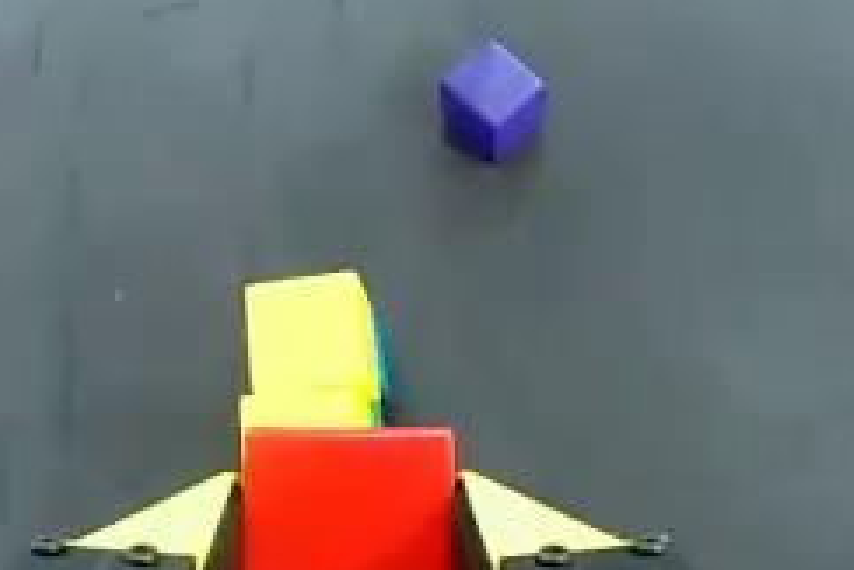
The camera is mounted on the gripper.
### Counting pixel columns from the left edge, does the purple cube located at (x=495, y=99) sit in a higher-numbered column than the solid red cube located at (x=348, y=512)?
yes

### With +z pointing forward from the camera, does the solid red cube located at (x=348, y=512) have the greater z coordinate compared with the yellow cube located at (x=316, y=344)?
no

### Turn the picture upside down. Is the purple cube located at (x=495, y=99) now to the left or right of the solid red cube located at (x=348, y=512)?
left

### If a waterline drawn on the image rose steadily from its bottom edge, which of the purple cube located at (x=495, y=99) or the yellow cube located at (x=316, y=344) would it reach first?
the yellow cube

